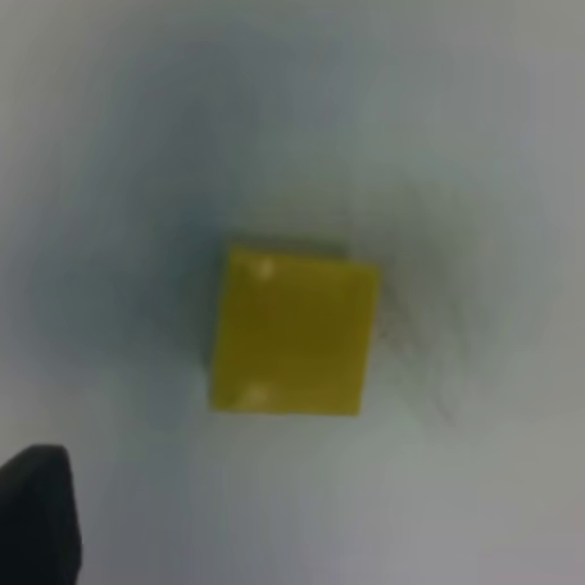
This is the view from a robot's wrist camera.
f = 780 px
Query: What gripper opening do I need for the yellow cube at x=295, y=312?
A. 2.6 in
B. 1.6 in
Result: B
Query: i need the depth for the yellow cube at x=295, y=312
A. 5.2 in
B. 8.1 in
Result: B
